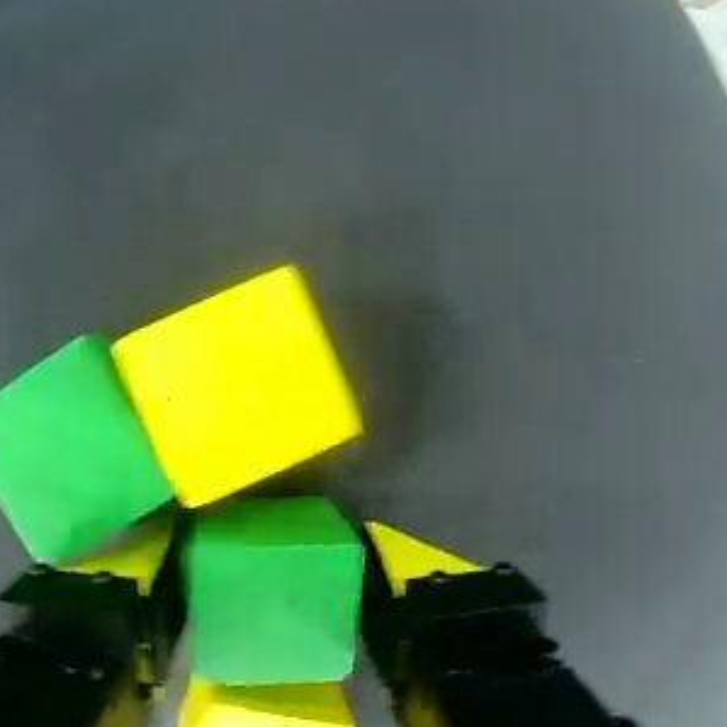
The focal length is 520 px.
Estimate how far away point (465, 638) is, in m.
0.06
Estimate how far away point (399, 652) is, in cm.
6.8
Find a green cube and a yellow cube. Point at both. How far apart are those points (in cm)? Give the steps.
Green cube: pixel (271, 594), depth ≈ 8.2 cm
Yellow cube: pixel (239, 385), depth ≈ 7.8 cm
Gap in the image plane ≈ 3.8 cm
Depth gap = 8.2 − 7.8 = 0.4 cm
Total distance = √(gap in the image plane² + depth gap²) = √(3.8² + 0.4²) = 3.8 cm
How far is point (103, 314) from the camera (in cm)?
10.3
